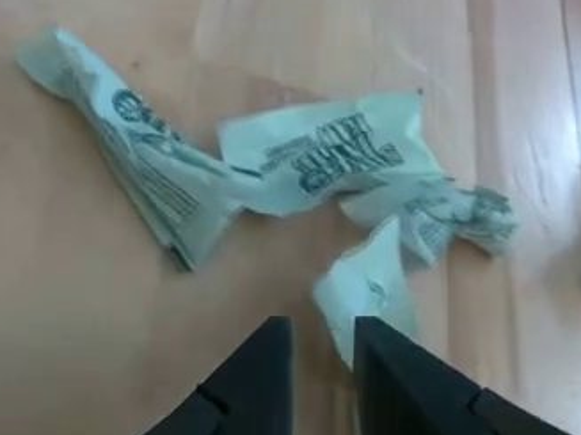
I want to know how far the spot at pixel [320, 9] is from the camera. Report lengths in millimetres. That's 168 millimetres.
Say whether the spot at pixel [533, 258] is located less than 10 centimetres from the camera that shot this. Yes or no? No
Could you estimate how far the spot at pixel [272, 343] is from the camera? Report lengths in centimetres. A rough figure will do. Estimated at 9 centimetres.
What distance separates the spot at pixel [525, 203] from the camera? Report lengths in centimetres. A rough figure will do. Estimated at 18 centimetres.
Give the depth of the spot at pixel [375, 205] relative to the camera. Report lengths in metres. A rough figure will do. I'd say 0.14 metres.
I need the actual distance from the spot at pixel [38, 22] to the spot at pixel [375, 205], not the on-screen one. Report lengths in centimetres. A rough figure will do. Looks like 9 centimetres.
